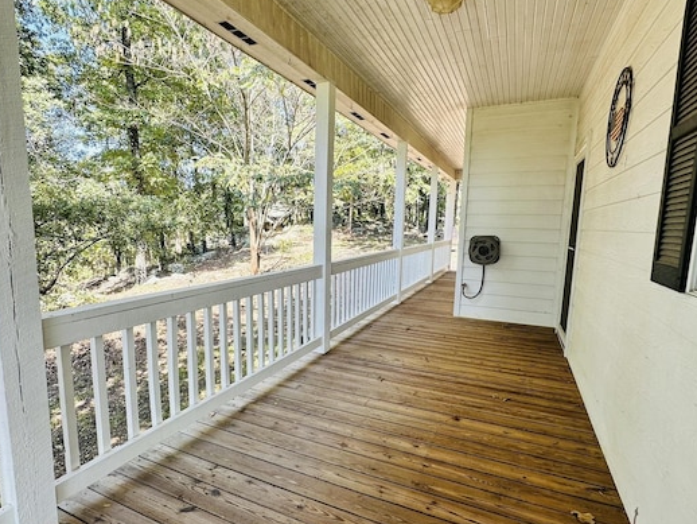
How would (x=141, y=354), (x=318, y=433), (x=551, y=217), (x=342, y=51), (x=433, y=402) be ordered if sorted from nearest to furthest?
(x=318, y=433), (x=433, y=402), (x=342, y=51), (x=551, y=217), (x=141, y=354)

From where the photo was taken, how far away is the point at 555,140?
186 inches

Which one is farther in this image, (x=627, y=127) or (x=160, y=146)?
(x=160, y=146)

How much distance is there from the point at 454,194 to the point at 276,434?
9911 mm

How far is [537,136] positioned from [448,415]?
3734 mm

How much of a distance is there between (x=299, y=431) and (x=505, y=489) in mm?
1138

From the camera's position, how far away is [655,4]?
210 centimetres

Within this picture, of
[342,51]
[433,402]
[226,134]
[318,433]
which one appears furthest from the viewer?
[226,134]

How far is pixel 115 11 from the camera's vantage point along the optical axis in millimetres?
5666

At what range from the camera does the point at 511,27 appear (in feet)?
9.67

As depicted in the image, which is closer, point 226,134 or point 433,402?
point 433,402

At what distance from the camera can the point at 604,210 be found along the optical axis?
8.99 ft

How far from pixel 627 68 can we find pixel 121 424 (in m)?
4.92

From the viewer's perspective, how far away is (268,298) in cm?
296

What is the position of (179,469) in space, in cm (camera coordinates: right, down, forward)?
(-87, 106, 186)

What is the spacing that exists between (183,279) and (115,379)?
279cm

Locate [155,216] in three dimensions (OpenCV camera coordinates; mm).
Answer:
(-3210, -747, 6194)

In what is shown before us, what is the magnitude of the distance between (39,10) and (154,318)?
17.9 feet

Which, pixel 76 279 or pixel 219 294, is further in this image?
pixel 76 279

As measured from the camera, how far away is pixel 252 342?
2.78 m

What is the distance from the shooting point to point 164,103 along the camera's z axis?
6431 millimetres

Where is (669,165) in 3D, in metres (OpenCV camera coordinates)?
(1.26, -0.38, 1.61)

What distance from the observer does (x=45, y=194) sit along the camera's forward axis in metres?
4.71
